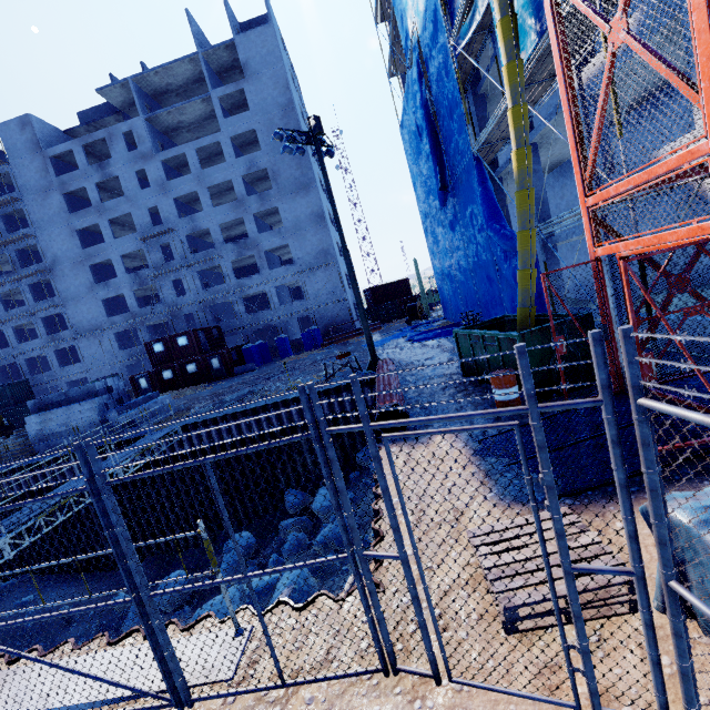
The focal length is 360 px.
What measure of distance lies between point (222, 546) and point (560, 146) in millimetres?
23824

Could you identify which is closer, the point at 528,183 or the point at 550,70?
the point at 528,183

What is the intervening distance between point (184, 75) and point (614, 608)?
52743 millimetres

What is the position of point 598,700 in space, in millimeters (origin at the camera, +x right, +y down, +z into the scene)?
(1681, 2386, 2451)

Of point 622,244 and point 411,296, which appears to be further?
point 411,296

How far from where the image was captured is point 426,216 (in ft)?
89.2

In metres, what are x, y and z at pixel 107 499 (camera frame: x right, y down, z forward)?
(-2.13, 1.25, 3.05)

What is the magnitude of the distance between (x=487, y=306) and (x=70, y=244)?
46.0m

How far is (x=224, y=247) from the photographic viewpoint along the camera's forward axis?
3906 centimetres

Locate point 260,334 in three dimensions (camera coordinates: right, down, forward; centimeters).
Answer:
(-1295, -280, 4847)

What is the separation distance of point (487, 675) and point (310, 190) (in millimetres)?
40442

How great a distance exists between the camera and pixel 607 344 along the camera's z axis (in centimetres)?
682

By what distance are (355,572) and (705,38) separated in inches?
252

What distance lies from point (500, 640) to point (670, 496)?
1.95 meters

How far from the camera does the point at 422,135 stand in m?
20.8

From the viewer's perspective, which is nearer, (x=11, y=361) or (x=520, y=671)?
(x=520, y=671)

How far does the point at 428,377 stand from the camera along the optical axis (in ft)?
43.4

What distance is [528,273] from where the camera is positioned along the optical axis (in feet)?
30.7

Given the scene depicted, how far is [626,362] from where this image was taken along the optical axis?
6.25 feet

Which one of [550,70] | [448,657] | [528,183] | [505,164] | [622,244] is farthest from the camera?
[505,164]

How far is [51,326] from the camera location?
4331cm

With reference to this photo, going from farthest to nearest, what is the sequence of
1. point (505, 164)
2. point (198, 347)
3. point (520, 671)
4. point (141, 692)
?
point (198, 347), point (505, 164), point (141, 692), point (520, 671)

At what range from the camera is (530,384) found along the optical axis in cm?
215
